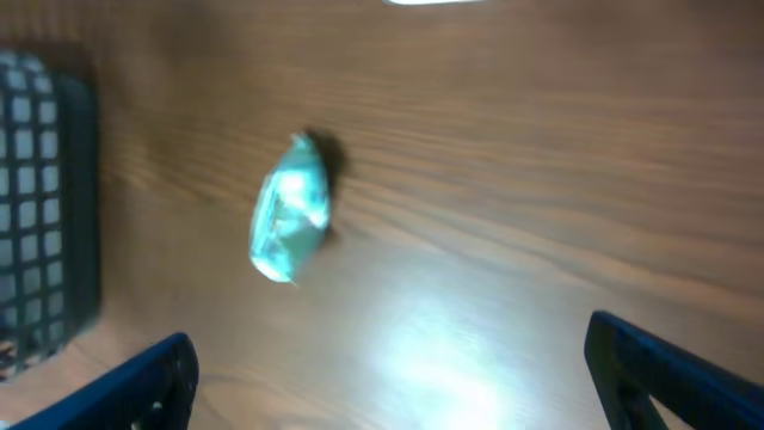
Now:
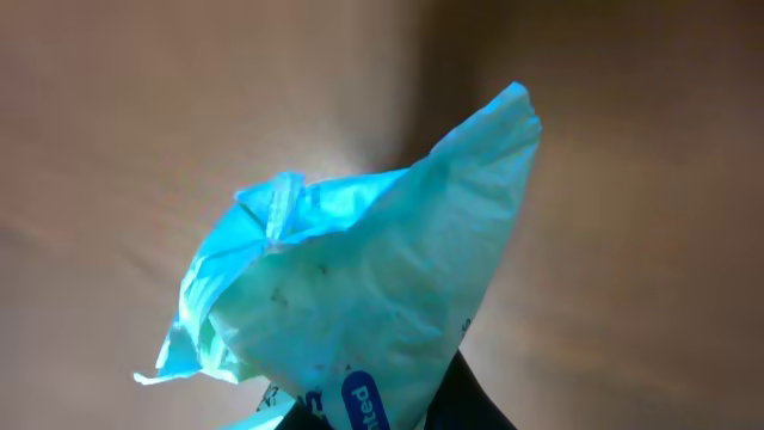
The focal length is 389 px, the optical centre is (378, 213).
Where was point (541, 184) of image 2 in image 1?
[597, 152]
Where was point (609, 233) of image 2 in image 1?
[649, 181]
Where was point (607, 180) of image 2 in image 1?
[641, 146]
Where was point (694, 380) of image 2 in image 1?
[740, 293]
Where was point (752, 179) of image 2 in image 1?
[743, 137]
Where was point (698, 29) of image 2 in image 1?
[683, 53]
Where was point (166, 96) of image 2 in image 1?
[372, 119]
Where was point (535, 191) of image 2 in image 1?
[594, 157]
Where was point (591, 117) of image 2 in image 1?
[624, 108]
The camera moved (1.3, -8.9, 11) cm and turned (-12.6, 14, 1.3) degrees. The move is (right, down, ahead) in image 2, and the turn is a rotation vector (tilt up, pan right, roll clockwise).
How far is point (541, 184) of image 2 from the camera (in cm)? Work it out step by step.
In image 1: (597, 152)
Lens distortion: small
With the camera's turn undone = (597, 152) rotated by (12.6, -14, -1.3) degrees = (491, 67)
Parallax in y = 67 - 184 = -117 px
Pixels from centre = 67 - 213 = -146 px
Depth = (focal length * move down - pixels from centre * move ahead) / parallax = (389 * (-8.9) - (-146) * 11) / (-117) = (-3462.1 - (-1606)) / (-117) = -1856.1 / (-117) = 15.9 cm
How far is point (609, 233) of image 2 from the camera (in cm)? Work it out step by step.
In image 1: (649, 181)
Lens distortion: small
With the camera's turn undone = (649, 181) rotated by (12.6, -14, -1.3) degrees = (532, 97)
Parallax in y = 97 - 233 = -136 px
Pixels from centre = 97 - 213 = -116 px
Depth = (focal length * move down - pixels from centre * move ahead) / parallax = (389 * (-8.9) - (-116) * 11) / (-136) = (-3462.1 - (-1276)) / (-136) = -2186.1 / (-136) = 16.1 cm
